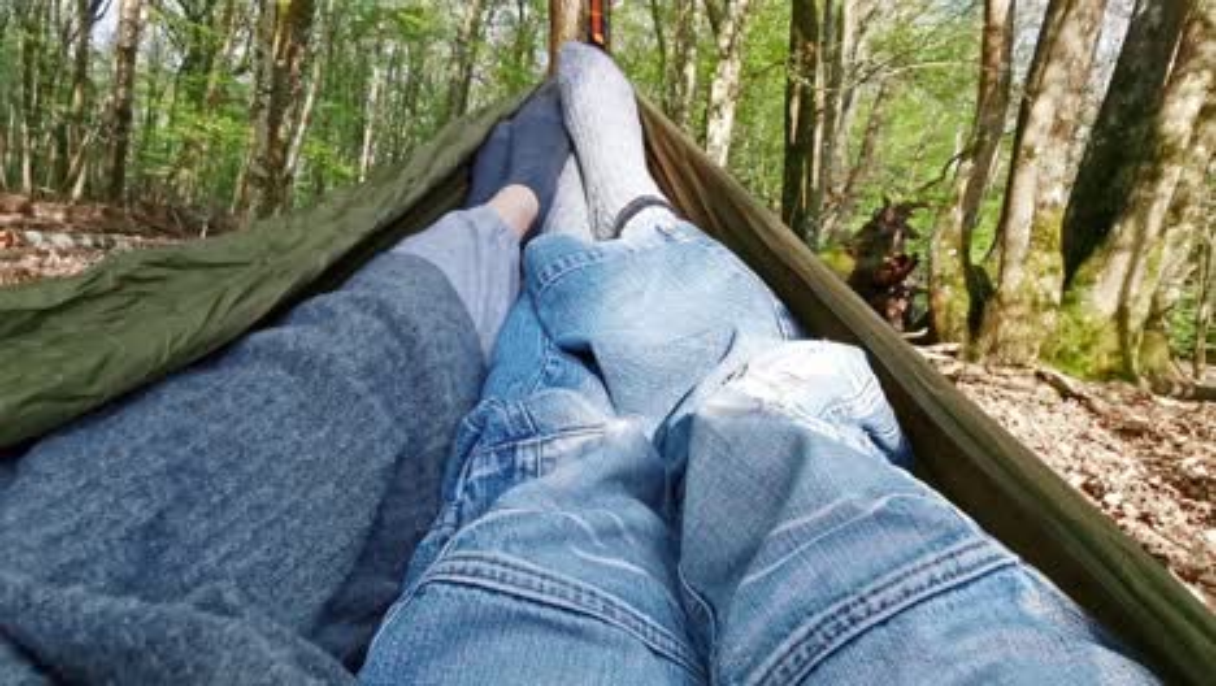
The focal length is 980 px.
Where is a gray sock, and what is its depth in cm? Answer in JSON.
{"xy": [606, 136], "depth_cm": 132.4}
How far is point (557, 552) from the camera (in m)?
0.701
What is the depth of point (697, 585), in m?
0.726
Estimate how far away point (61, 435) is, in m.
0.727
